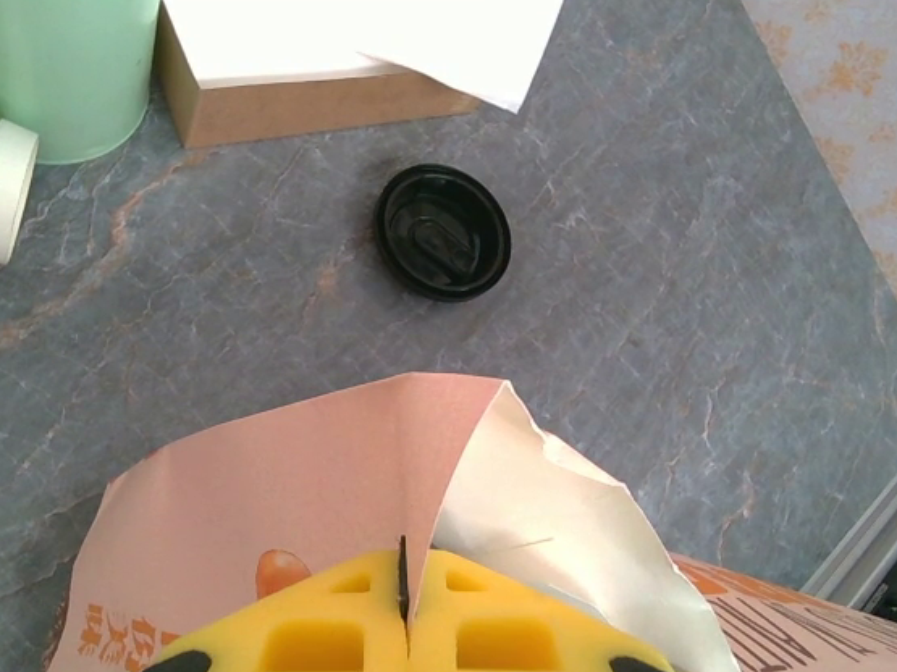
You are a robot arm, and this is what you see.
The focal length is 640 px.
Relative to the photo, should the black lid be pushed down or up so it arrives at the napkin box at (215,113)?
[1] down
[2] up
2
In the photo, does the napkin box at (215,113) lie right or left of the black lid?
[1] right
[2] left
2
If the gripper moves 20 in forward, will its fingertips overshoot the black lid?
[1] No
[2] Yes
2
